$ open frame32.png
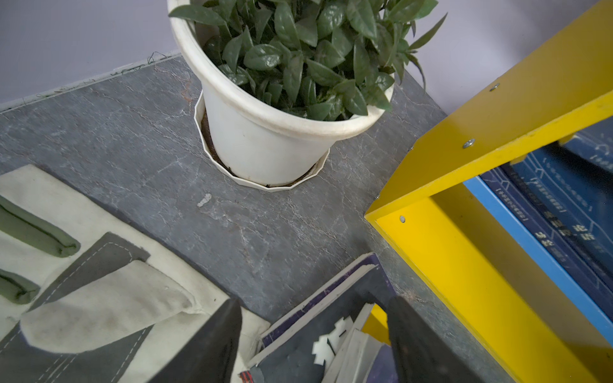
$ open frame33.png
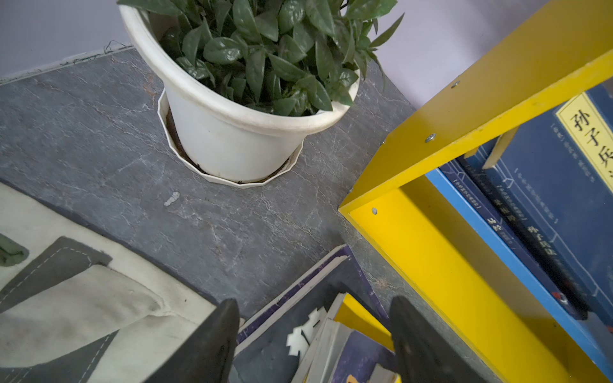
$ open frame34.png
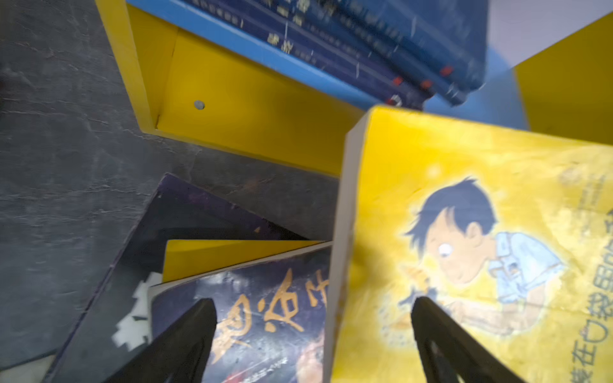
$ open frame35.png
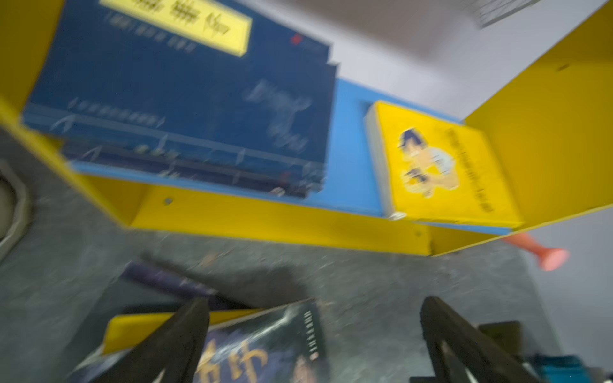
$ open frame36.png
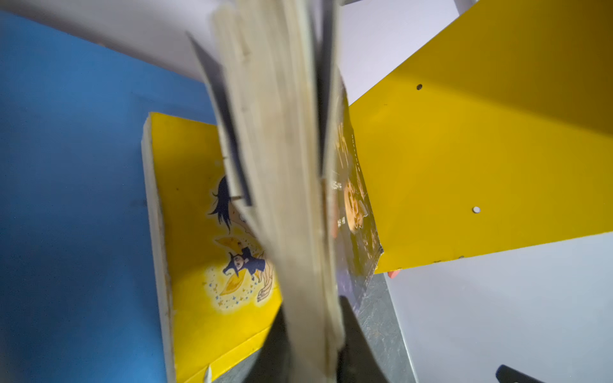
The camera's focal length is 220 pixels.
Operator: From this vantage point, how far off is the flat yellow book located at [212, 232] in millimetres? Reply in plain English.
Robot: Roughly 136 millimetres from the viewpoint.
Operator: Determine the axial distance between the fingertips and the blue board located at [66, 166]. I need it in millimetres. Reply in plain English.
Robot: About 47 millimetres, forward only.
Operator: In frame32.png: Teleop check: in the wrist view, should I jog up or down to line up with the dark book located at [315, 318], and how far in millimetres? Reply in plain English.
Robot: Nudge it 96 millimetres down.
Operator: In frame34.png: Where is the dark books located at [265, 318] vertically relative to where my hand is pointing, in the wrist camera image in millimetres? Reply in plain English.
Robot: 64 millimetres down in the tool frame.
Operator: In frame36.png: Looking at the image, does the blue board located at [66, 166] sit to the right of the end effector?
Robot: no
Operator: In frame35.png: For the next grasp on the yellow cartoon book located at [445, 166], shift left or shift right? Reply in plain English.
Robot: Right, judging by the image.
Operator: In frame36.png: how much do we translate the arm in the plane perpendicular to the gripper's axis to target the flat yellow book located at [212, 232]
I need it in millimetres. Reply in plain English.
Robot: Needs 60 millimetres left and 4 millimetres up to point at the flat yellow book located at [212, 232].
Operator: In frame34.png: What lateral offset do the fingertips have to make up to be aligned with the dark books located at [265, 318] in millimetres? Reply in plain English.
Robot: Estimate: 31 millimetres left.
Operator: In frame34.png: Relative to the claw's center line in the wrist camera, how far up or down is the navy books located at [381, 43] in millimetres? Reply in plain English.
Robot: Jog 100 millimetres up.
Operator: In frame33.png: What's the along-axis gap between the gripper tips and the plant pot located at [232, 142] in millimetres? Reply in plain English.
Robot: Estimated 105 millimetres.
